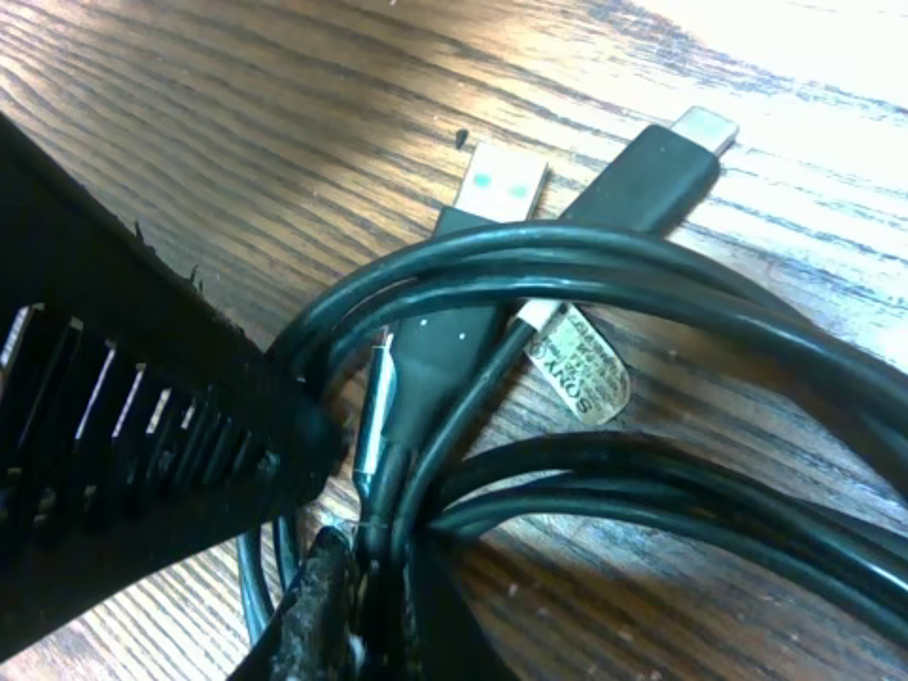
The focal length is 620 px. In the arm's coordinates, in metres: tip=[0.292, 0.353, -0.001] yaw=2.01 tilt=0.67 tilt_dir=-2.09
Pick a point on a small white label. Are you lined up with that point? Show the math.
Small white label: at (572, 352)
Going straight down, the gripper lands at: (394, 562)
Gap right in the image: about 0.027 m
Gap up in the image: about 0.032 m
Image right, in the arm's axes = (cos(yaw), sin(yaw)) = (cos(2.01), sin(2.01)) = (-0.425, 0.905)
Image up, in the arm's axes = (-sin(yaw), cos(yaw)) = (-0.905, -0.425)
Move = gap right * image right + gap up * image up = 0.027 * (-0.425, 0.905) + 0.032 * (-0.905, -0.425) = (-0.040, 0.011) m
Goal = tip + move = (0.292, 0.353) + (-0.040, 0.011) = (0.252, 0.364) m
Length of the move = sqrt((-0.040)^2 + 0.011^2) = 0.041 m
Lined up (within 0.02 m)? 0.041 >= 0.02, so no
